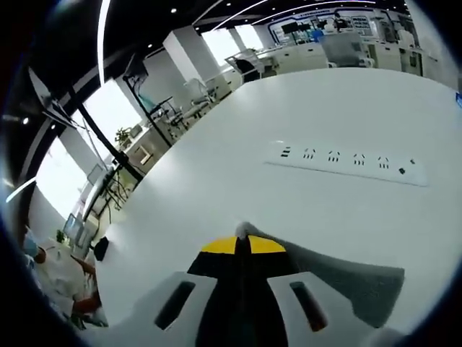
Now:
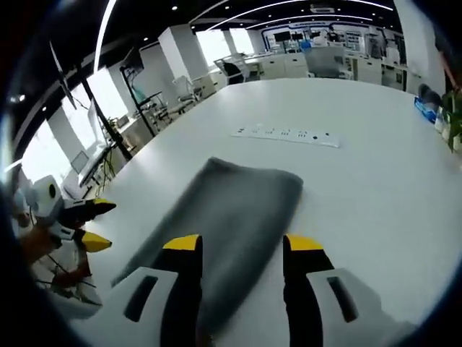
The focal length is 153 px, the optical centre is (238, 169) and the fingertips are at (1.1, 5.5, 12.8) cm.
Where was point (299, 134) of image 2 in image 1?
[380, 164]
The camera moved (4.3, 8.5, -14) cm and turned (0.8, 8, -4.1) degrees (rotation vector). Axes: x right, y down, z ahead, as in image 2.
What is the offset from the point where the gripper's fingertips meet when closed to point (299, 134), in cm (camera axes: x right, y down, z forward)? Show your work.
In image 1: (380, 164)
Lens distortion: too large to triangulate
Depth ≈ 31.7 cm
Right of the camera ≈ 13.7 cm
Down from the camera ≈ -7.7 cm
From the fingertips = (right, down, depth) - fingertips = (13.7, -7.7, 31.7) - (1.1, 5.5, 12.8) = (12.6, -13.2, 18.9) cm
Is that point where the fingertips would close? no
